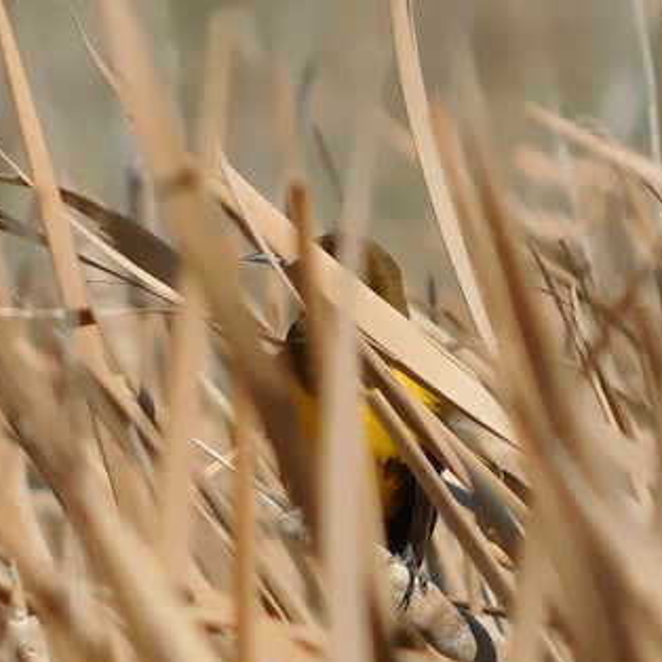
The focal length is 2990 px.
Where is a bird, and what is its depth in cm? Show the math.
Pixel: (380, 443)
Edges: (329, 232), (414, 574)
Span in pixels = √((414 − 329)² + (574 − 232)²) = 352 px
Real span ≈ 11.5 cm
Depth = focal length × real span ÷ span in pixels = 2990 × 11.5 ÷ 352 = 97.7 cm
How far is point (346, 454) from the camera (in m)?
0.545
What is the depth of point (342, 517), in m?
0.544
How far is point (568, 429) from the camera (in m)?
0.555
